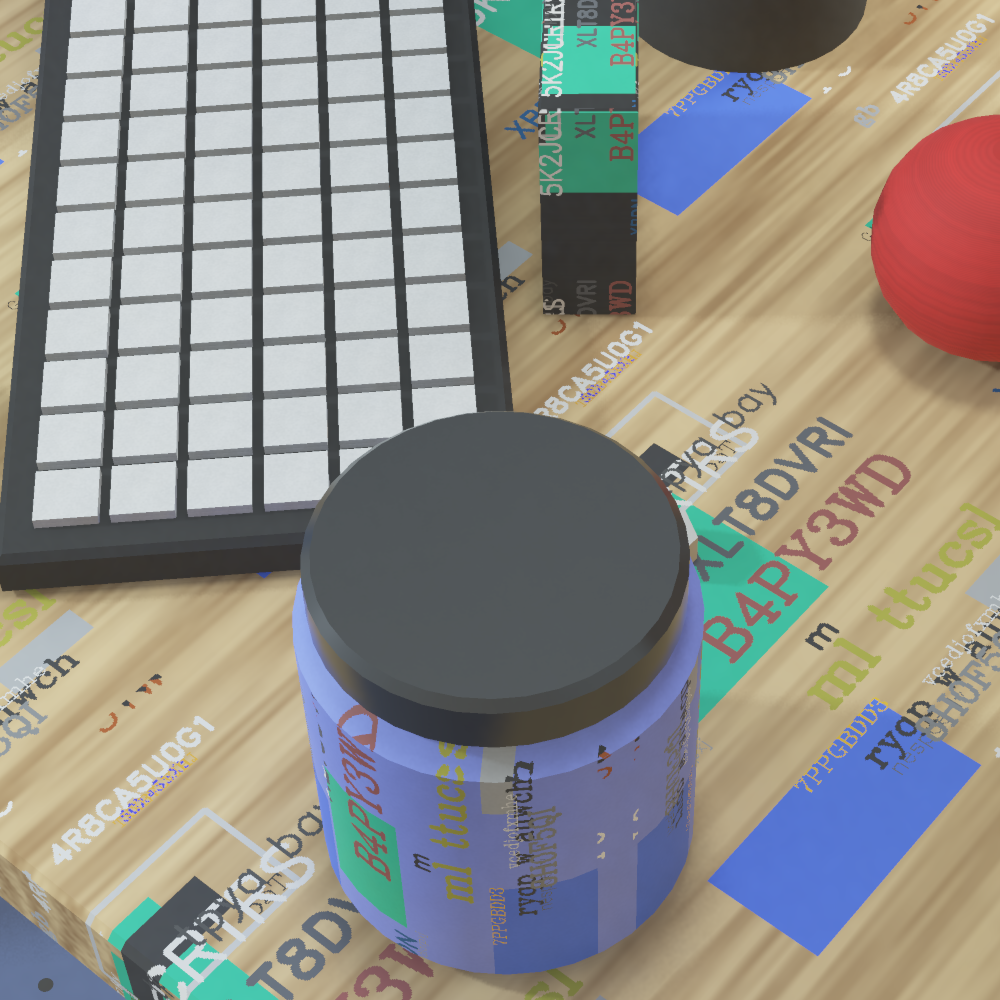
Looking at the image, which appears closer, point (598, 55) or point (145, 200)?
point (598, 55)

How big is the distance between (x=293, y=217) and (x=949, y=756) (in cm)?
23.4

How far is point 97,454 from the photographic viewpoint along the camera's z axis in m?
0.606

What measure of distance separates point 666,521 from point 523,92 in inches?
10.69

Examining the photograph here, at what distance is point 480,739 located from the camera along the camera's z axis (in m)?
0.458

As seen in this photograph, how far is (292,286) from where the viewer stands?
0.643 meters

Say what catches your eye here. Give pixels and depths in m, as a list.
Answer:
- jar [501, 688]: 0.453 m

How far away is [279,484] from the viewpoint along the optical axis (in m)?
0.598

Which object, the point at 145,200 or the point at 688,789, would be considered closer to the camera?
the point at 688,789

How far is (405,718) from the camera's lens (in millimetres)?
460

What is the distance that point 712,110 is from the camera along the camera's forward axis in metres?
0.709

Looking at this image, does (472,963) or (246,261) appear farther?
(246,261)

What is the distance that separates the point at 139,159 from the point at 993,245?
0.792 feet

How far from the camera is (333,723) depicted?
1.557 ft

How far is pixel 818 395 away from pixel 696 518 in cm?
5.4

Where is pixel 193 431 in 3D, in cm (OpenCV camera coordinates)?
(-7.7, -1.7, 61.0)

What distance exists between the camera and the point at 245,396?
61.9 cm

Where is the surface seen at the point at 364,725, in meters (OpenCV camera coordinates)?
(-0.026, 0.044, 0.470)
